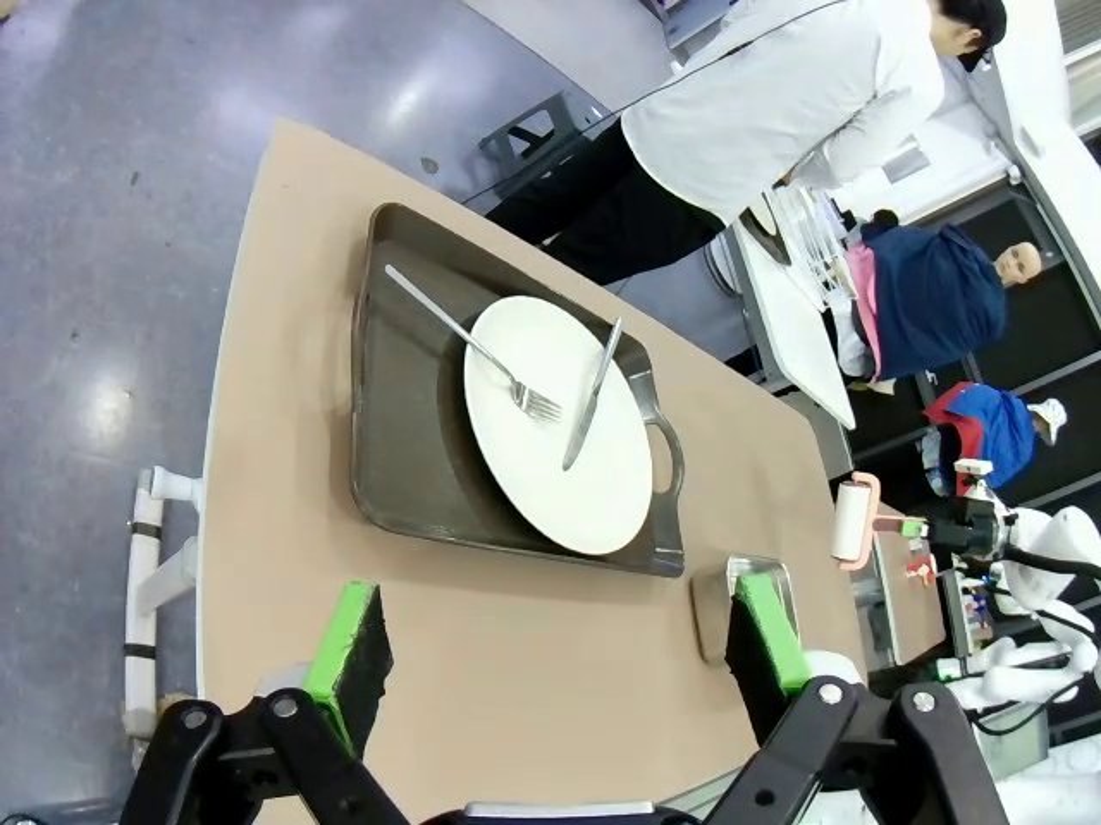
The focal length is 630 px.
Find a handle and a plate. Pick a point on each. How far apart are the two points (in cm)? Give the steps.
Handle: pixel (403, 282), depth ≈ 48.0 cm
Plate: pixel (590, 507), depth ≈ 56.6 cm
Offset in the image plane ≈ 24.4 cm
Depth offset = 56.6 − 48.0 = 8.6 cm
Total distance = √(offset in the image plane² + depth offset²) = √(24.4² + 8.6²) = 25.9 cm
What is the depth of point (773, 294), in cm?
145.6
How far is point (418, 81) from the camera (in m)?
2.106
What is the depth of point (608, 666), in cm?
53.3
